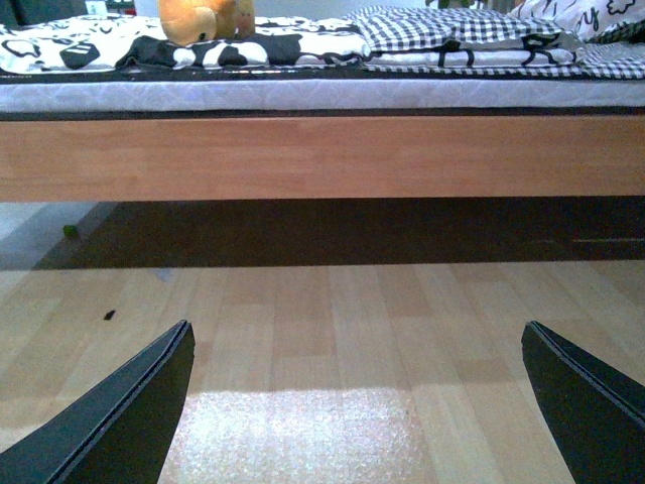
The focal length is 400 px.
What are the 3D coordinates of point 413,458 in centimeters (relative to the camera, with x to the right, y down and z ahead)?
(14.4, 33.5, 62.9)

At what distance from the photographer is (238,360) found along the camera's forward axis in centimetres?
82.5

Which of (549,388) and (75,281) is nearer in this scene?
(549,388)

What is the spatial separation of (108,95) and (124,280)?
1.611 ft

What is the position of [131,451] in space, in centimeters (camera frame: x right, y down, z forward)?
(-3.5, 3.8, 7.4)

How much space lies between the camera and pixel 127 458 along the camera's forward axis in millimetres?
73

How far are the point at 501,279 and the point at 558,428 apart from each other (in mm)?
1037

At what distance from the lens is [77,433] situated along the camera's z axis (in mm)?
66

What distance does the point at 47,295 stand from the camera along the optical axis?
99.9 centimetres

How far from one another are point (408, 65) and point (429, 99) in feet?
0.293

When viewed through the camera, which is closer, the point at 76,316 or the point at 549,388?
the point at 549,388

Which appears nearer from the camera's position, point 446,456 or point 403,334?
point 446,456

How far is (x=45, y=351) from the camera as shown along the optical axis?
0.841m

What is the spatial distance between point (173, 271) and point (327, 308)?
439 millimetres

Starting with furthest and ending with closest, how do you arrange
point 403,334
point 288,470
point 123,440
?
1. point 403,334
2. point 288,470
3. point 123,440

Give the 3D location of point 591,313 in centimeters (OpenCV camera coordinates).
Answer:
(62.4, 15.5, 92.4)

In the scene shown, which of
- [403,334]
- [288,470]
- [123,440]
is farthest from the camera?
[403,334]

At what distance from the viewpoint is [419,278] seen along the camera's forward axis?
105.0 centimetres

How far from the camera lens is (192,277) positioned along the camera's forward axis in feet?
3.478

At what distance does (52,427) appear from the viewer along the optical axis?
0.067m

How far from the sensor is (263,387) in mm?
766

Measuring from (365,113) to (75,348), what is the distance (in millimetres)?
779

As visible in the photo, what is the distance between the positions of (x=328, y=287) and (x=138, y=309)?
1.518ft
